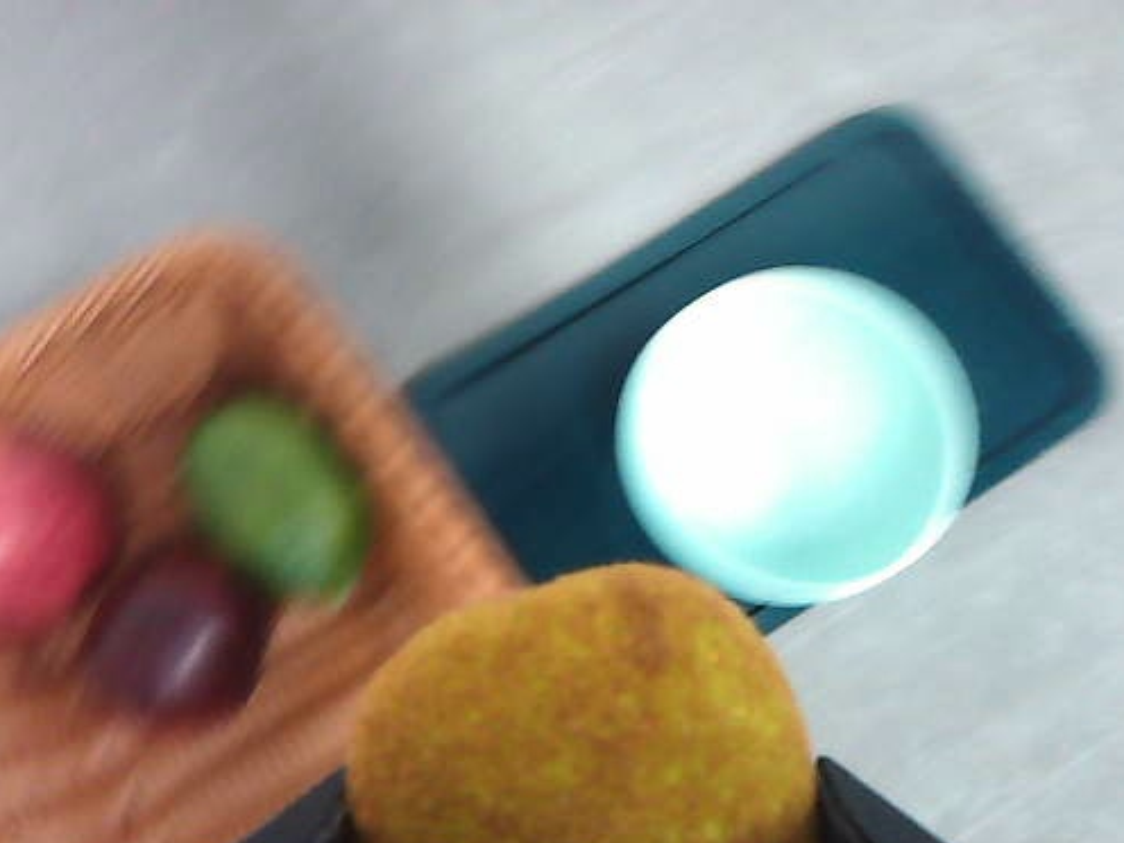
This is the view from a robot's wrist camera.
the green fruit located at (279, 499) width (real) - 0.053m
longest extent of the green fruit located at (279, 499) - 0.076m
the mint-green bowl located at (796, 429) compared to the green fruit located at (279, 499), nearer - the green fruit
